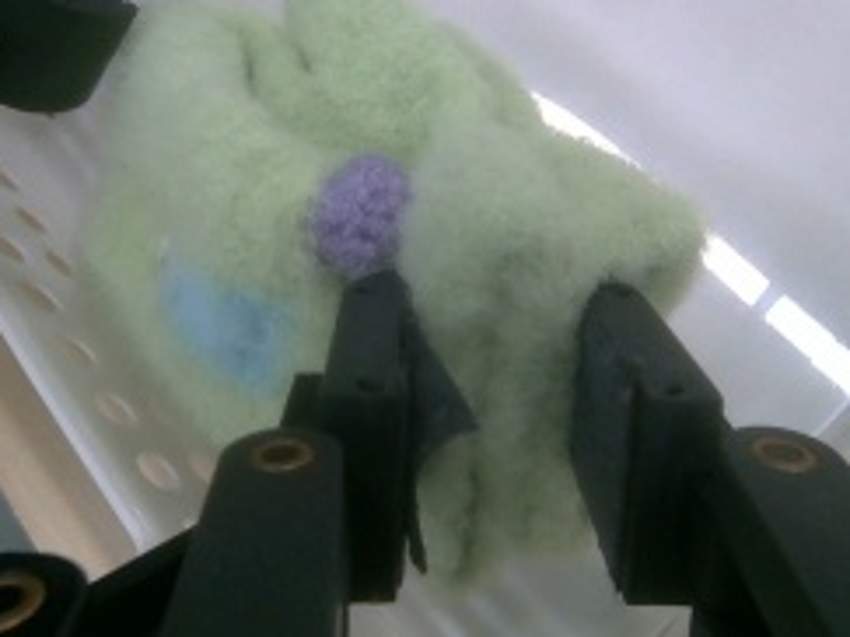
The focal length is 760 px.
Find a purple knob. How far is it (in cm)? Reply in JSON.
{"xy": [362, 211], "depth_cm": 9.0}
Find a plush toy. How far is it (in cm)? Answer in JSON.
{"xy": [236, 159], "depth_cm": 9.5}
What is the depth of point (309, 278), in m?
0.092
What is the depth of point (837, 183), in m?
0.150
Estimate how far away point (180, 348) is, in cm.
10.2
